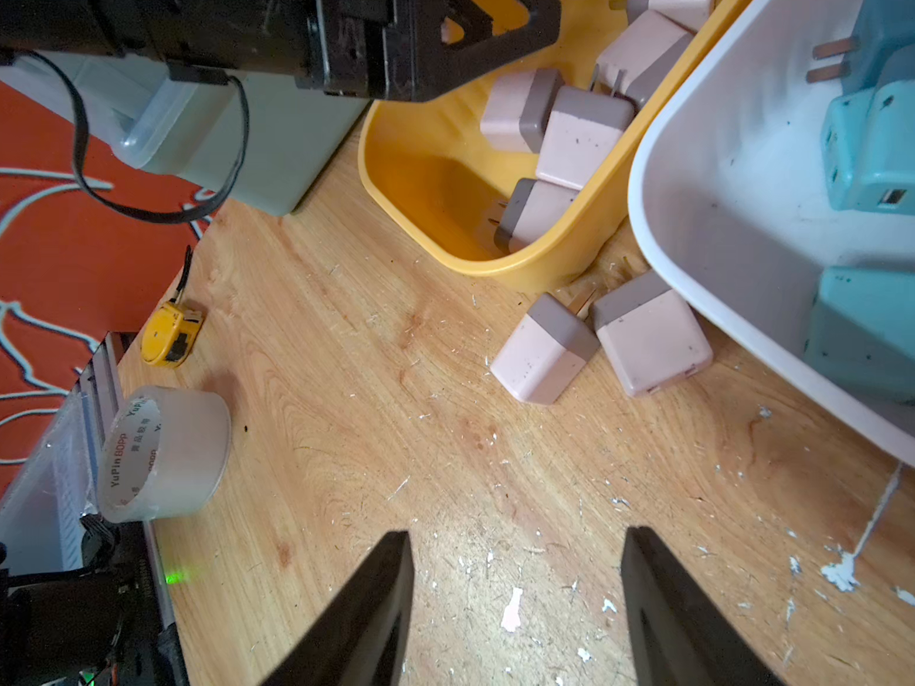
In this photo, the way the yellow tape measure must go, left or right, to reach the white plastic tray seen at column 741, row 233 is right.
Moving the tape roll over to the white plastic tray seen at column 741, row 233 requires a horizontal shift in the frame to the right.
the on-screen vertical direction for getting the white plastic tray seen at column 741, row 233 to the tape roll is down
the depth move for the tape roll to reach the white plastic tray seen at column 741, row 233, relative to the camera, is closer
